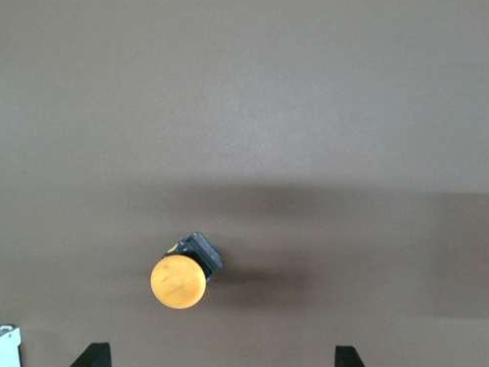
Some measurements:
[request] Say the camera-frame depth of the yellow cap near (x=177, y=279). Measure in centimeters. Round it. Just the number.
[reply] 27
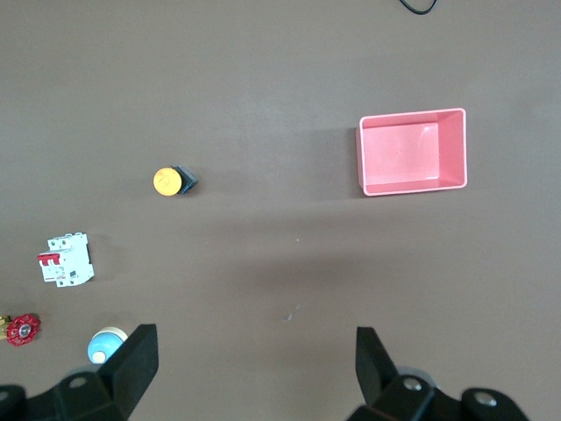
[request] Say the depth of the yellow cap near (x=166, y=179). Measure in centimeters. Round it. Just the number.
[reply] 47
